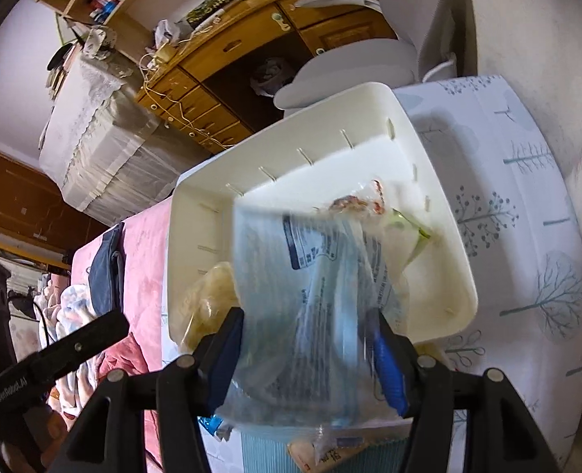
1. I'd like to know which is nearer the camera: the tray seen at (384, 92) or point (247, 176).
the tray seen at (384, 92)
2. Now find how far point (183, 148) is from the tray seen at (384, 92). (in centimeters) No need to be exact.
141 cm
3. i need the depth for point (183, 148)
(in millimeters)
1352 mm
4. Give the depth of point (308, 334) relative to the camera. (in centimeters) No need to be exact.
11 cm
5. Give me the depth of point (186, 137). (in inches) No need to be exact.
53 in
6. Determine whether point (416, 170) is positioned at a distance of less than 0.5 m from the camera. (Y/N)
Y
